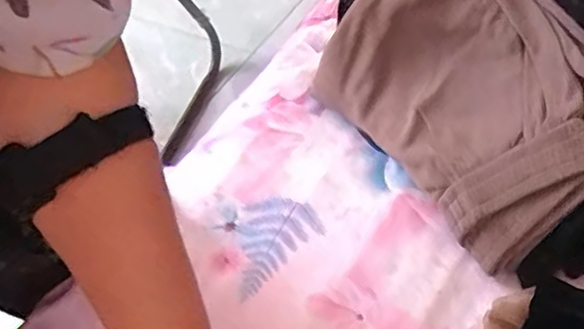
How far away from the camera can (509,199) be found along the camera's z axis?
476 millimetres

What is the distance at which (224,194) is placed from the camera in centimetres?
61.9

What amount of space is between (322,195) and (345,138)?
82 mm

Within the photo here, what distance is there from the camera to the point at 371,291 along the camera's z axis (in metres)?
0.524

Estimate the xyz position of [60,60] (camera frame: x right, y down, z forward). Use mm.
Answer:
(-109, -50, 327)

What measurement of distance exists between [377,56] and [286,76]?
6.42 inches

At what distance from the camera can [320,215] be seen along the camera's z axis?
0.589 m

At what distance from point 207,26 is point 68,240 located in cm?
126.7

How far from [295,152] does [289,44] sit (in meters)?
0.207

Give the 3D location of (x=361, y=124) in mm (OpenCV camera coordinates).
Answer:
(77, -43, 632)

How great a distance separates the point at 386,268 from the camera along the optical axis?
0.534m

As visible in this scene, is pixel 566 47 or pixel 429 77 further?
pixel 429 77

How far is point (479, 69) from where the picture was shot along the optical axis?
0.535m

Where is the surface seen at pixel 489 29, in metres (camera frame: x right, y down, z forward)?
(0.184, -0.127, 0.526)

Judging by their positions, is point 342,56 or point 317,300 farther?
point 342,56

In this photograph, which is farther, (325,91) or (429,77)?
(325,91)

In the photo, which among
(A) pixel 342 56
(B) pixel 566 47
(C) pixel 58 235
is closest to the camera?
(C) pixel 58 235

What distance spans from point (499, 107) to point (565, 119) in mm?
69

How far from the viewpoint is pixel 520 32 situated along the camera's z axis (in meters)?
0.507

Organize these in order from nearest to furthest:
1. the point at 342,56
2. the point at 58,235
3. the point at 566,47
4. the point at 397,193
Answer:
the point at 58,235
the point at 566,47
the point at 397,193
the point at 342,56

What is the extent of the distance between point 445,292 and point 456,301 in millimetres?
13

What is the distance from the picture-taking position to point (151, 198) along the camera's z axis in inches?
14.14

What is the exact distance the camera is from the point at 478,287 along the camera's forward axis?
50.5 centimetres
